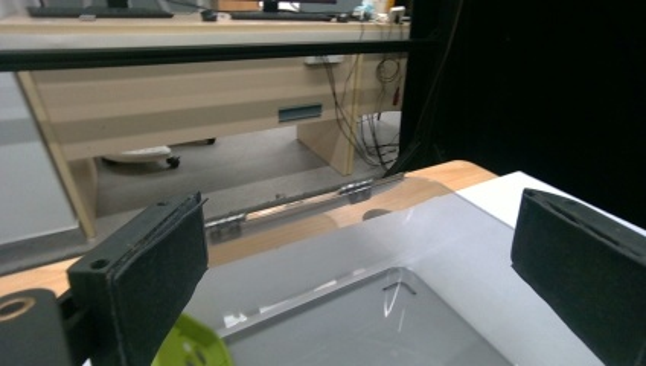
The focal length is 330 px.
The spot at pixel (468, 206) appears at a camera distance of 24.2 centimeters.
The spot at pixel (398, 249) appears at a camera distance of 32.0 centimeters.
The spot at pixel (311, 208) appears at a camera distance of 23.9 centimeters.
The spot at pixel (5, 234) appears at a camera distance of 112.5 centimeters.
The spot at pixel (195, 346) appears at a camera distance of 23.4 centimeters.
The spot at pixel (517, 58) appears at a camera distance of 122.1 centimeters.
